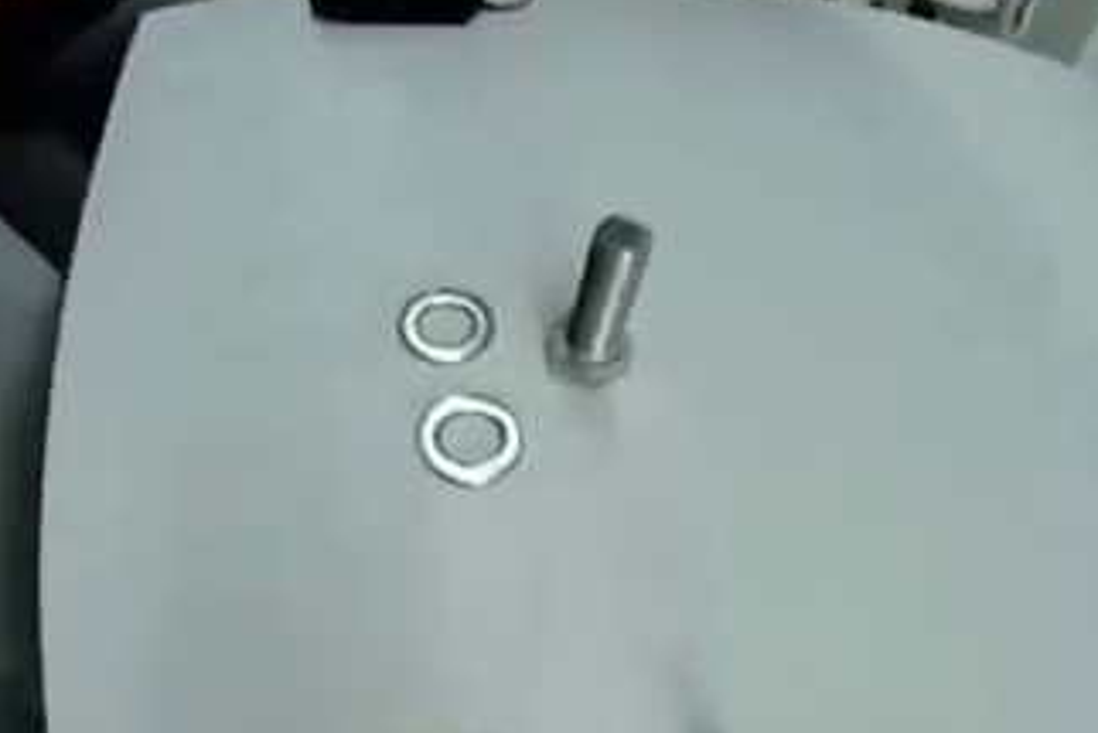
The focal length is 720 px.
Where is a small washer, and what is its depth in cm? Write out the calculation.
Pixel: (448, 352)
Opposite edges: (400, 327), (492, 327)
Size in the image = 492 - 400 = 92 px
True size ≈ 3.6 cm
Depth = focal length × true size / size in the image = 720 × 3.6 / 92 = 28.2 cm
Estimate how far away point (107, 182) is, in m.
0.307
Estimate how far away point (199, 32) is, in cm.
38.2
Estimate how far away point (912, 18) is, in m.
0.527
